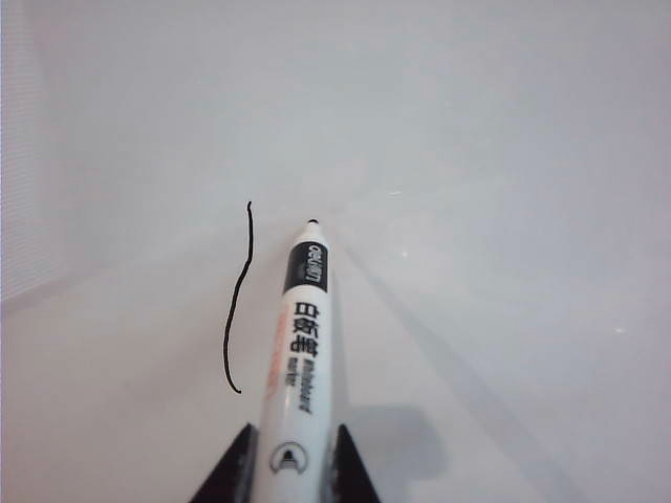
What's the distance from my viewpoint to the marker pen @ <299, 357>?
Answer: Depth: 11.2 centimetres.
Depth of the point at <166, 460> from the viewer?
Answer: I'd say 32.2 centimetres.
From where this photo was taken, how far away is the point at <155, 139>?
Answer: Maybe 22.4 centimetres.
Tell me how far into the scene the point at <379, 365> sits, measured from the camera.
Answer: Roughly 21.3 centimetres from the viewpoint.
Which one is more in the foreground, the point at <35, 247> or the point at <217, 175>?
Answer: That would be the point at <217, 175>.
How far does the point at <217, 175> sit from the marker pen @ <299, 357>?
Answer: 12.8 centimetres or so.
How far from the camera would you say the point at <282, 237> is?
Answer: The point at <282, 237> sits about 21.2 centimetres away.
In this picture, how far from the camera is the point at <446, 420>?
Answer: I'd say 20.7 centimetres.
